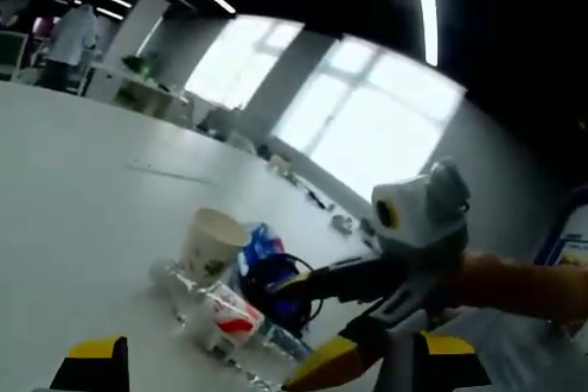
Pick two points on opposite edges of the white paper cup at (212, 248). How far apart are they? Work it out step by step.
True span ≈ 5.3 cm
Edge pixels: (187, 236), (233, 258)
Apparent span = √((233 − 187)² + (258 − 236)²) = 51 px
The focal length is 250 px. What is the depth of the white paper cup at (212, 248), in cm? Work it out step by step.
Distance from the camera = focal length × true span ÷ apparent span = 250 × 5.3 ÷ 51 = 26.0 cm
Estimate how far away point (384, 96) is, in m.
2.281
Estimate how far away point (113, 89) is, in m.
2.208
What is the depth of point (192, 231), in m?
0.250
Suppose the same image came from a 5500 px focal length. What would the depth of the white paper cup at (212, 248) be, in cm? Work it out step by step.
Distance from the camera = focal length × true span ÷ apparent span = 5500 × 5.3 ÷ 51 = 571.6 cm
